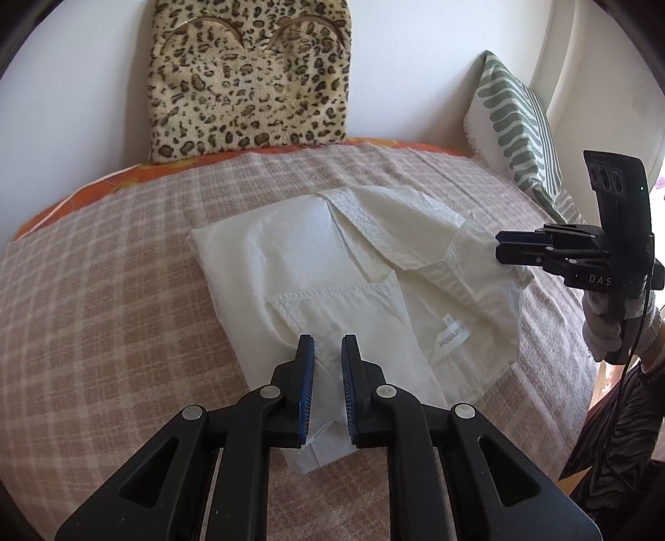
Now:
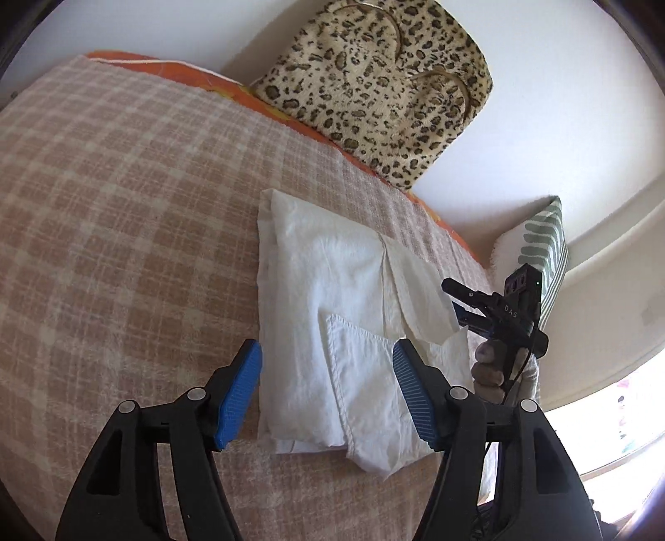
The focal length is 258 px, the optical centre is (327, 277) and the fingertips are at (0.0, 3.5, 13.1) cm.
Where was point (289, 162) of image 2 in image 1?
[208, 197]
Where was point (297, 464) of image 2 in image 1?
[345, 472]
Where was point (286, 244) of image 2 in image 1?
[213, 267]
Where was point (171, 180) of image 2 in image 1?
[117, 286]
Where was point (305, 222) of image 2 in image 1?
[225, 235]
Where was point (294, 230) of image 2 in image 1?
[217, 249]
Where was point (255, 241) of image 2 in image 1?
[203, 286]
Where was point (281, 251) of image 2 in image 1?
[211, 276]
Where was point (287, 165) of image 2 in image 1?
[207, 200]
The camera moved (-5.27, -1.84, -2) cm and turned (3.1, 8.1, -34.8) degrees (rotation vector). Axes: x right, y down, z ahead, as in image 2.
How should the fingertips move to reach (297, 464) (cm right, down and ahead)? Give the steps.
Match in image 1: (345, 472)
Lens distortion: too large to triangulate
Estimated depth ≈ 13.3 cm
Right of the camera ≈ -1.9 cm
Down from the camera ≈ 12.0 cm
From the fingertips = (right, down, depth) - fingertips = (-1.9, 12.0, 13.3) - (0.0, 3.5, 13.1) = (-1.9, 8.5, 0.2) cm
Between the fingers? no
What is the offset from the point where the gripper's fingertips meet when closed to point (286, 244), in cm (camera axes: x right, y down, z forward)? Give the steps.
Match in image 1: (213, 267)
Lens distortion: small
Corrected for the turn = (213, 267) rotated by (-3.1, -8.1, 34.8) degrees = (194, 201)
Disparity in x = 194 - 286 = -92 px
Pixels from centre = 194 - 327 = -133 px
Depth = (focal length · move right - pixels from centre · move ahead) / disparity = (258 · (-5.27) - (-133) · (-2)) / (-92) = (-1359.66 - 266) / (-92) = -1625.66 / (-92) = 17.7 cm
Right of the camera = (x - centre x) · depth / focal length = (286 - 327) · 17.7 / 258 = -2.8 cm
Down from the camera = (y - centre y) · depth / focal length = (244 - 277) · 17.7 / 258 = -2.3 cm
From the fingertips = (right, down, depth) - fingertips = (-2.8, -2.3, 17.7) - (0.0, 3.5, 13.1) = (-2.8, -5.8, 4.6) cm
Between the fingers? no
